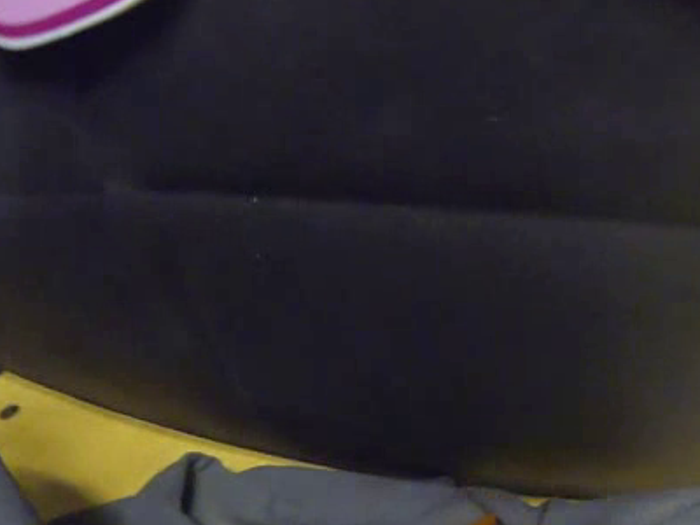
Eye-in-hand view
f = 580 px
1. depth from camera for the point at (x=518, y=266)
roughly 18.6cm
2. depth from camera for the point at (x=548, y=104)
roughly 14.4cm
3. depth from camera for the point at (x=49, y=350)
roughly 41.3cm
4. depth from camera for the point at (x=487, y=345)
roughly 22.0cm
5. depth from camera for the point at (x=74, y=147)
roughly 22.5cm
6. depth from camera for the point at (x=228, y=520)
roughly 33.8cm
7. What's the camera's distance to the point at (x=153, y=385)?
roughly 37.1cm
